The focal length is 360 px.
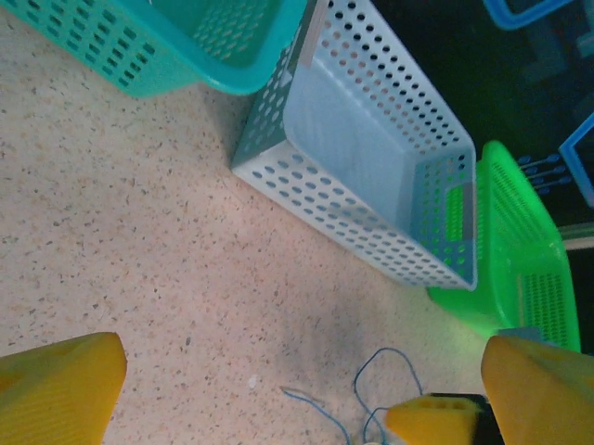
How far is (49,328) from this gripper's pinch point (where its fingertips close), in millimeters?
170

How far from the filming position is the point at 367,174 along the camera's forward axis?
43.0 cm

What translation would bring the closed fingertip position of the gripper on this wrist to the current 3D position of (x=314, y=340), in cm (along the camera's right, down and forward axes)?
(1.4, 7.2, 23.1)

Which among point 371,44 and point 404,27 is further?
point 404,27

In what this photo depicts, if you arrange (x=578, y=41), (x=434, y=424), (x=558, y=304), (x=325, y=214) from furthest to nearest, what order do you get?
(x=558, y=304) > (x=578, y=41) > (x=325, y=214) > (x=434, y=424)

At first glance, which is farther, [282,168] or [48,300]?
[282,168]

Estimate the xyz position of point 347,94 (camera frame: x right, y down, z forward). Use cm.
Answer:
(6.1, -15.4, 43.3)

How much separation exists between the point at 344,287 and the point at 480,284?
0.157m

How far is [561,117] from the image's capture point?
54.5 centimetres

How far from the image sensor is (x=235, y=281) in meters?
0.279

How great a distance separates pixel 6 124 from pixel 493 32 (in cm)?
51.9

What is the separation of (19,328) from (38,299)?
0.63 inches

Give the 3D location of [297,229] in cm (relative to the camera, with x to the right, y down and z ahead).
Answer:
(0.0, 0.7, 33.6)

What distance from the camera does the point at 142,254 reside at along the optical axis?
0.771ft

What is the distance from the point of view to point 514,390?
3.17 inches

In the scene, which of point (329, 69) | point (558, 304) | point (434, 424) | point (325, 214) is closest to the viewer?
point (434, 424)

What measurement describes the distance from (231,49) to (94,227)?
13.6cm

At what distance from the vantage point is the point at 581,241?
76.4cm

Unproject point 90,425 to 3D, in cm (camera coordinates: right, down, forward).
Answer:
(-4.7, 4.6, 8.1)

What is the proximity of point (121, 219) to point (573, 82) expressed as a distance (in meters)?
0.590

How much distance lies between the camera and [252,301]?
0.940ft

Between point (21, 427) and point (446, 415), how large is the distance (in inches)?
9.86

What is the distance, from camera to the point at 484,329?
1.597ft

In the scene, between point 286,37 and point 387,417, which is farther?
point 387,417

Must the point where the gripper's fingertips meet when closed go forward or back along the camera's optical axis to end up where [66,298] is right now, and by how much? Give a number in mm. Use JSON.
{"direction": "forward", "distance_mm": 108}

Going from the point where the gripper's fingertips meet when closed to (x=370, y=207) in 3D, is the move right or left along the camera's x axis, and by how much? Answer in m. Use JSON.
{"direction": "right", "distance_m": 0.056}

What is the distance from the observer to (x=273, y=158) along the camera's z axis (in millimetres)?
254
